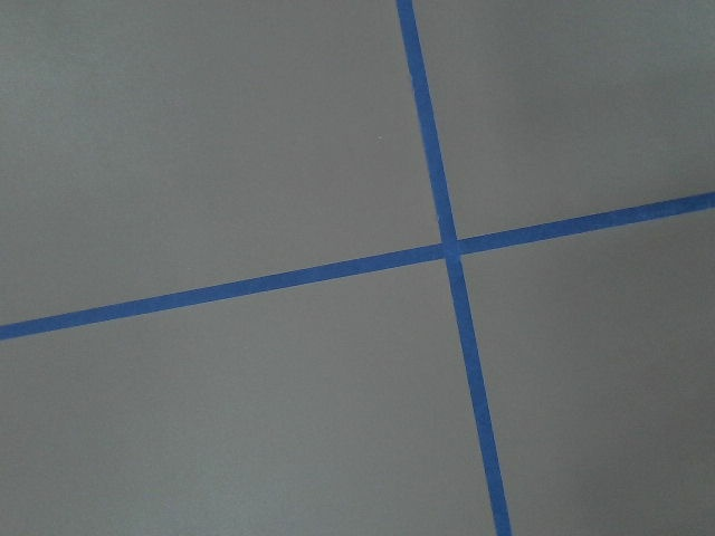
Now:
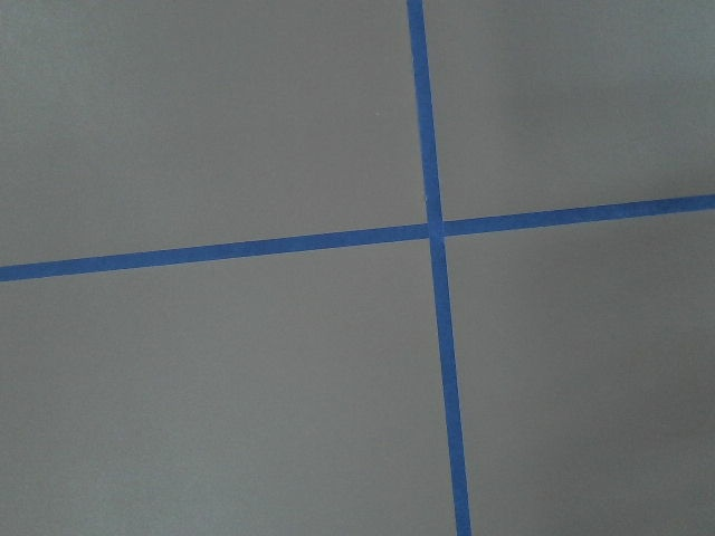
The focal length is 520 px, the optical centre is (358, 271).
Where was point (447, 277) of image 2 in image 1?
[467, 296]
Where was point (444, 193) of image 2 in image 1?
[456, 211]
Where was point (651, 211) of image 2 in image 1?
[678, 210]
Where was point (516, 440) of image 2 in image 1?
[555, 459]
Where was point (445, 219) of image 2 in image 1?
[459, 237]
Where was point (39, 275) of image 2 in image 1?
[67, 326]
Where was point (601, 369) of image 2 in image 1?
[639, 379]
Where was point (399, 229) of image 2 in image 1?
[413, 251]
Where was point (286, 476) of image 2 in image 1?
[321, 509]
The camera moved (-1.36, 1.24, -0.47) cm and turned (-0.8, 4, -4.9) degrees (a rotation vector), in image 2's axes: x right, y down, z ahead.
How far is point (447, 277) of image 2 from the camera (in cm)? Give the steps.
Match in image 1: (467, 296)
Lens distortion: small
Without the rotation = (467, 296) rotated by (0.8, -4, 4.9) degrees = (427, 296)
Parallax in x = 427 - 447 = -20 px
Pixels from centre = 427 - 358 = 69 px
Depth = (focal length * move right - pixels from centre * move ahead) / parallax = (520 * (-1.36) - 69 * (-0.47)) / (-20) = (-707.2 - (-32.43)) / (-20) = -674.77 / (-20) = 33.7 cm
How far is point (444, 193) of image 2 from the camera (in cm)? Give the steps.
Match in image 1: (456, 211)
Lens distortion: small
Without the rotation = (456, 211) rotated by (0.8, -4, 4.9) degrees = (424, 211)
Parallax in x = 424 - 444 = -20 px
Pixels from centre = 424 - 358 = 66 px
Depth = (focal length * move right - pixels from centre * move ahead) / parallax = (520 * (-1.36) - 66 * (-0.47)) / (-20) = (-707.2 - (-31.02)) / (-20) = -676.18 / (-20) = 33.8 cm
